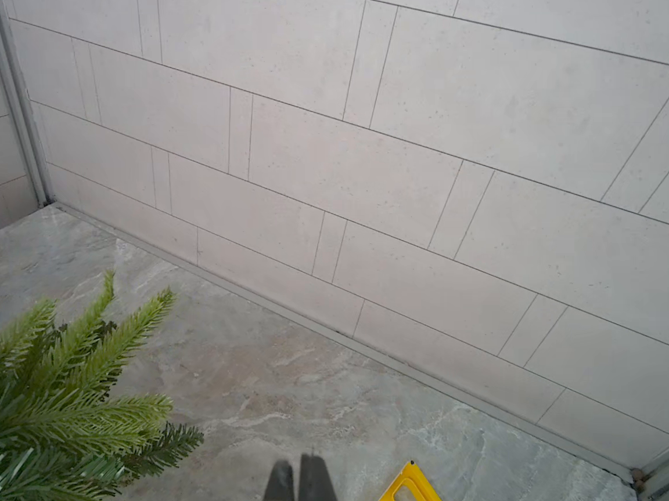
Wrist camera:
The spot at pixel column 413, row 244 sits 57.5 centimeters from the camera.
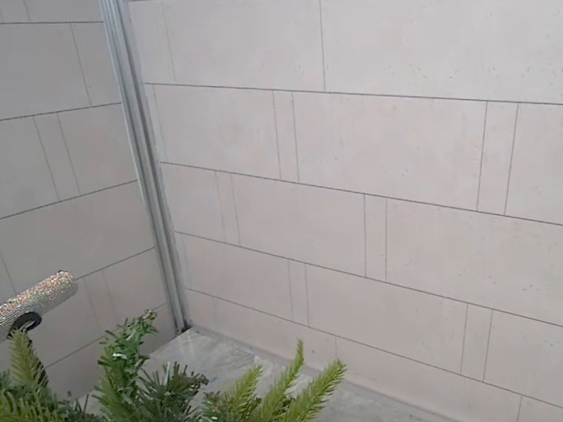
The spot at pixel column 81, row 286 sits 94.7 centimeters from the camera.
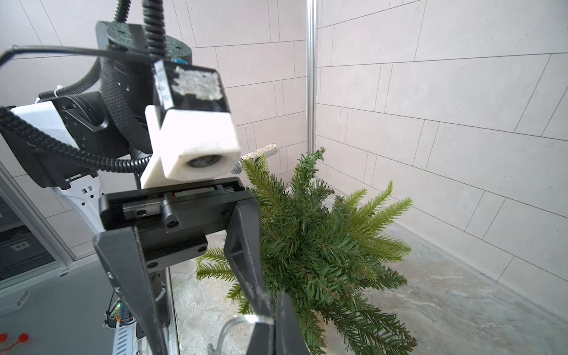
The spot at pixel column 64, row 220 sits 63.0 centimeters from the camera.
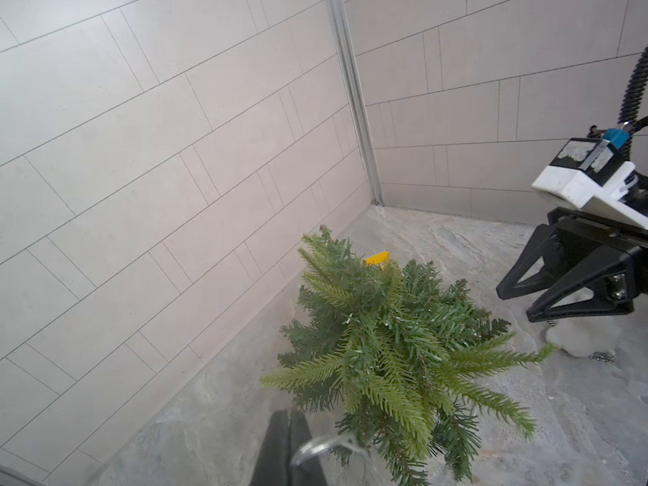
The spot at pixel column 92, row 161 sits 50.6 centimeters from the camera.
